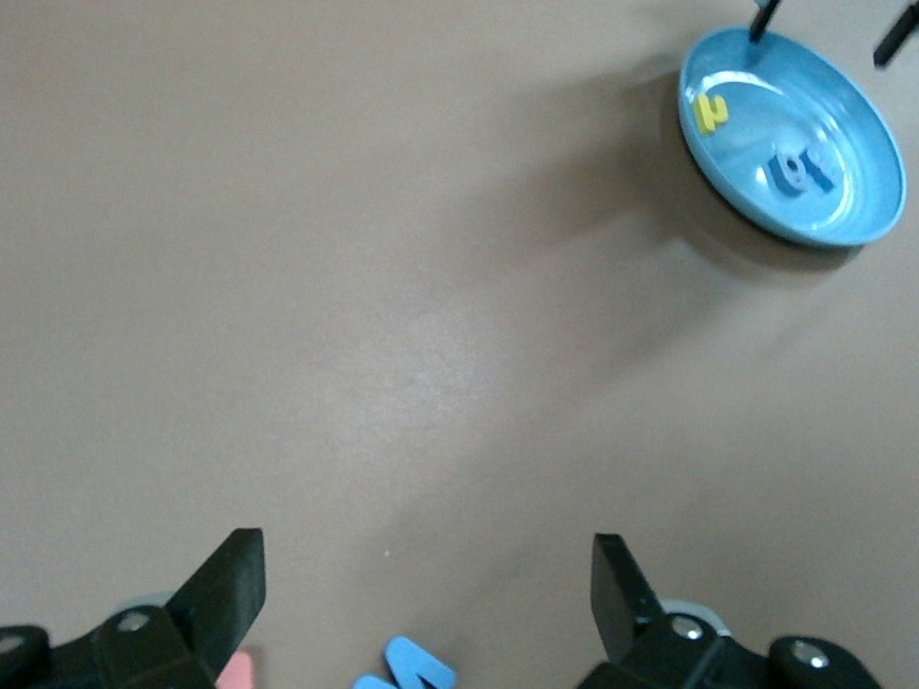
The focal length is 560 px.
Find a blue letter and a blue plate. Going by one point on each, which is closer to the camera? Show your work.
Blue letter: pixel (418, 666), depth ≈ 23.2 cm
Blue plate: pixel (849, 129), depth ≈ 43.5 cm
Depths: 23.2 < 43.5
Closer to the camera: blue letter
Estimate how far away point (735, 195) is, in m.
0.37
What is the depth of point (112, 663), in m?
0.09
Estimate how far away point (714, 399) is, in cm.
33.3
